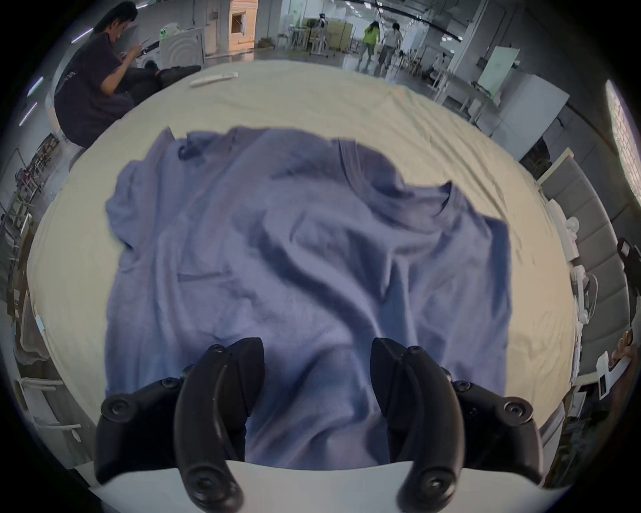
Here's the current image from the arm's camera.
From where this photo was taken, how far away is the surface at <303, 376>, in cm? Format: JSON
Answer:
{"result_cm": 11.3}
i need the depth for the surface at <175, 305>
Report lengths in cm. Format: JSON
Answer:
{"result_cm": 11.7}
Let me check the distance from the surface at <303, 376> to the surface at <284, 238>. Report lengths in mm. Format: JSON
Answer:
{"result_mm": 107}
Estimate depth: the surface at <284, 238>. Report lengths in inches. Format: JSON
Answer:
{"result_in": 6.1}
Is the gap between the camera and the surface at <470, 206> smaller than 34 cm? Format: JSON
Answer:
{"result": true}
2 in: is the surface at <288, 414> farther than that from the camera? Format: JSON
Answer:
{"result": true}
